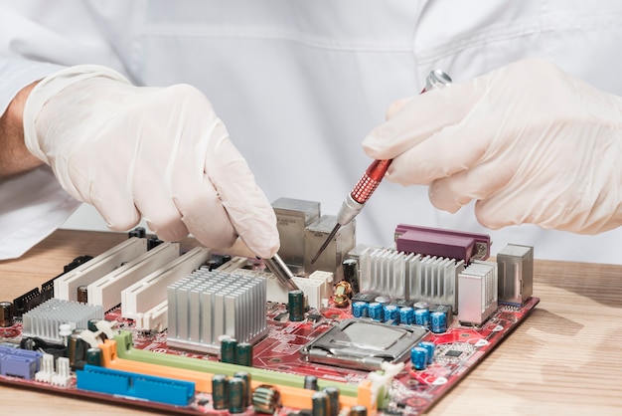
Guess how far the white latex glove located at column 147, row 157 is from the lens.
67.8 cm.
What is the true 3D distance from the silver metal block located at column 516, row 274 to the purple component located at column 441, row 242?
3.8 cm.
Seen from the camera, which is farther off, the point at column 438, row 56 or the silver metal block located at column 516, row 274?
The point at column 438, row 56.
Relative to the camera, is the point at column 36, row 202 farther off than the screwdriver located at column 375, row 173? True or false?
True.
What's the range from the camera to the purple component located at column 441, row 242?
67.7 cm.
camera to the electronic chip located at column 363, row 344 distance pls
61.6 cm.
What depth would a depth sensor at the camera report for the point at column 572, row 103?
65.2 cm.
